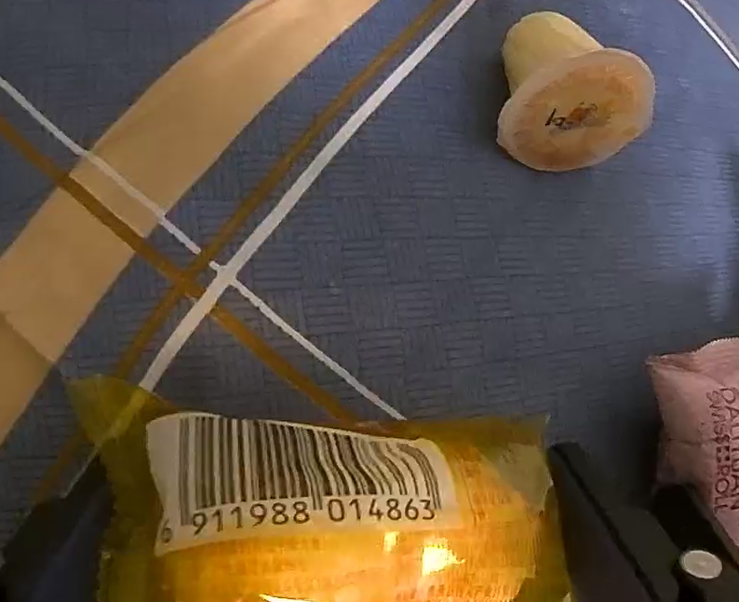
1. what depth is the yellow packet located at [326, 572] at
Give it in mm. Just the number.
83
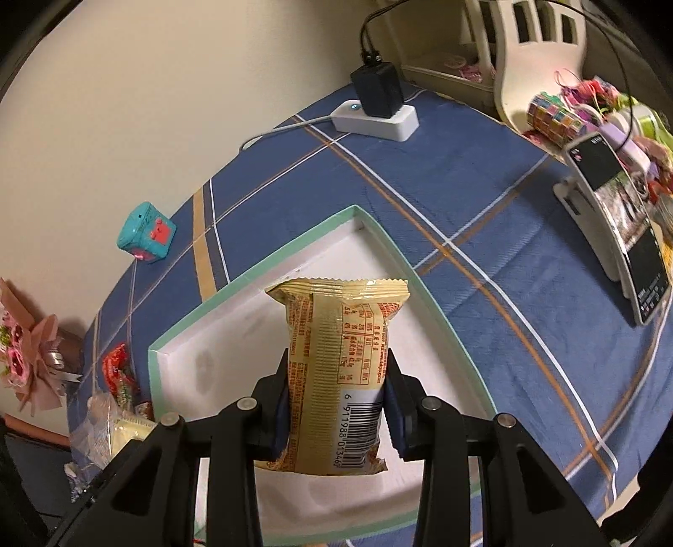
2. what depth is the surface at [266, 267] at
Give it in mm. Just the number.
233
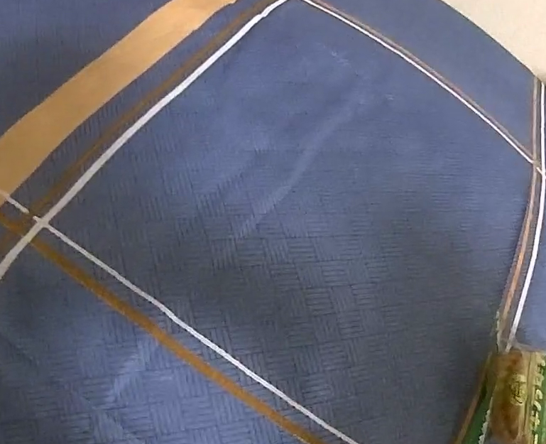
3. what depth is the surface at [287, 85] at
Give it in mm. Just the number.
216
